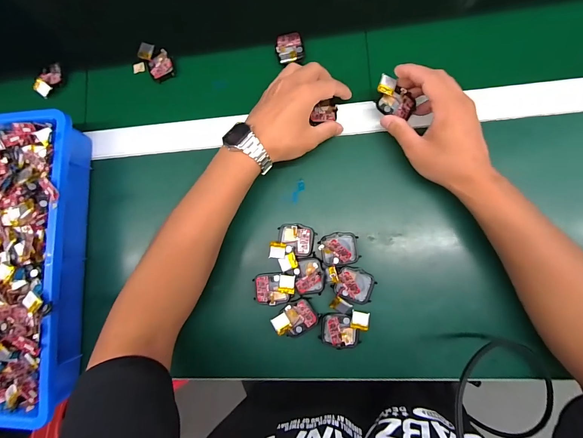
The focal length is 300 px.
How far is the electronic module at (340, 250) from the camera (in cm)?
36.7
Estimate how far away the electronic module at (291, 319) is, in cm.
35.9
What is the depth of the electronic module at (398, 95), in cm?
35.1
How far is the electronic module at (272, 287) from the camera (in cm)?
37.0
